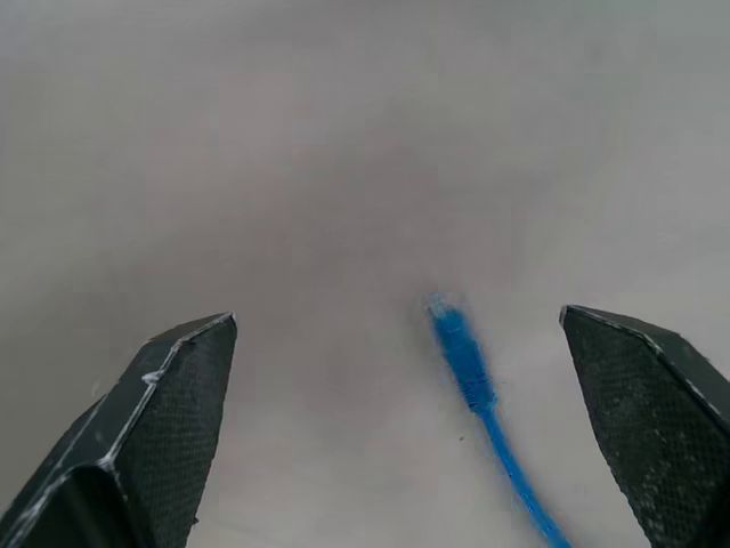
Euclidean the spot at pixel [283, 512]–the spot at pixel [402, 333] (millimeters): 60
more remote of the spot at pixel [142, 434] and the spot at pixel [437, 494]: spot at pixel [437, 494]
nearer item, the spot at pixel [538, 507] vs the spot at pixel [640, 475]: spot at pixel [640, 475]
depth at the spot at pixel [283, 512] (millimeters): 115
